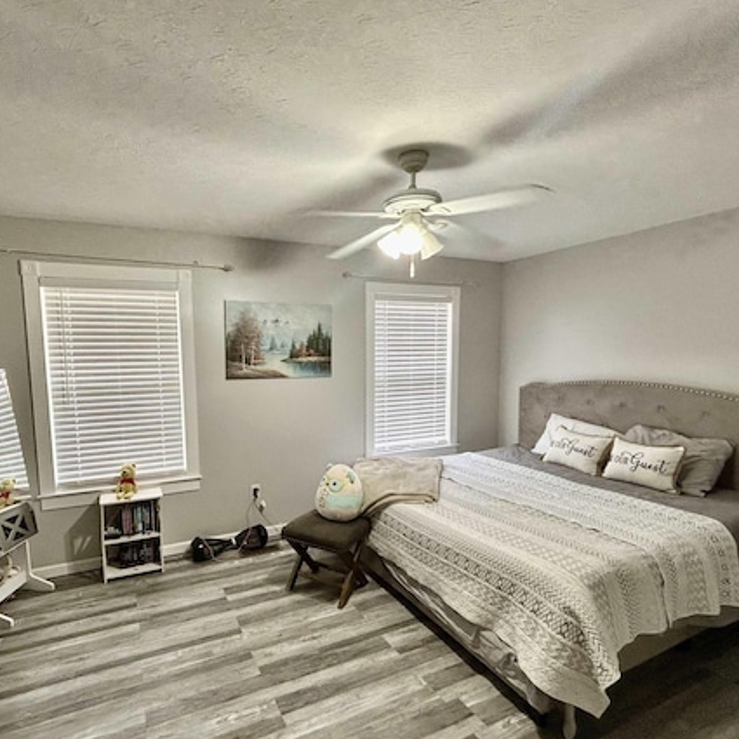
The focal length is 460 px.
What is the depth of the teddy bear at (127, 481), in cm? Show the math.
Endpoints: (127, 463), (127, 499)
Real span ≈ 25.1 cm
Span in the image = 499 - 463 = 36 px
Distance from the camera = focal length × real span / span in the image = 460 × 25.1 / 36 = 320.7 cm
